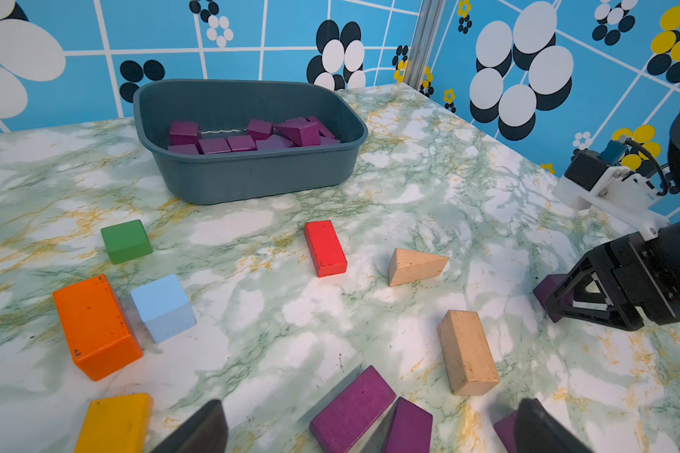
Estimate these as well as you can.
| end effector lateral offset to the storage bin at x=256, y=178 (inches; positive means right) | -4.6 |
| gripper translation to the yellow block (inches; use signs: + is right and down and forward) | (-5.7, 3.3, 1.5) |
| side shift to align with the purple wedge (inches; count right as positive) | 8.0 |
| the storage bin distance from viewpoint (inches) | 12.6 |
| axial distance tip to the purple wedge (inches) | 8.4 |
